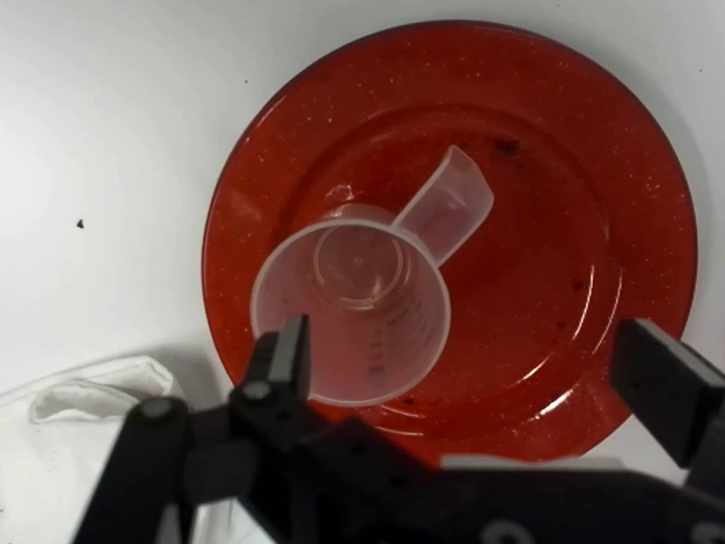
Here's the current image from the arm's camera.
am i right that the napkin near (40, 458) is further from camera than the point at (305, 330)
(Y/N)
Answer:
Y
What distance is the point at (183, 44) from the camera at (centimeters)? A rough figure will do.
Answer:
Its depth is about 29 centimeters.
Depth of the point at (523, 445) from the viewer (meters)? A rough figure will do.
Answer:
I'd estimate 0.32 meters.
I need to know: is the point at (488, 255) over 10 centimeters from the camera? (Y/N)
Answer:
Y
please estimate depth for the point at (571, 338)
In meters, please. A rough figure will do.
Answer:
It's about 0.31 meters away.
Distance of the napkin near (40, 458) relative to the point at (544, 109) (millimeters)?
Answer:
About 361 millimeters apart.
